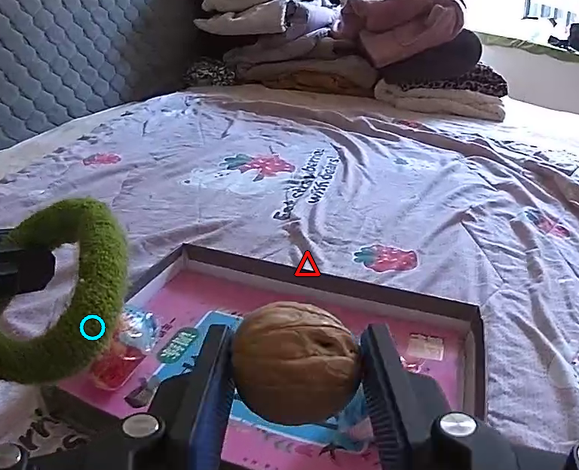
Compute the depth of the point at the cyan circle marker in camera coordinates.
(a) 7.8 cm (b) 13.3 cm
(b) 13.3 cm
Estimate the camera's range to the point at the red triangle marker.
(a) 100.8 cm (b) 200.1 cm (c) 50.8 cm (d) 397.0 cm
(c) 50.8 cm
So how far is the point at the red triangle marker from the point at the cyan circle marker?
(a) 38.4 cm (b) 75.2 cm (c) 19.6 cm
(a) 38.4 cm
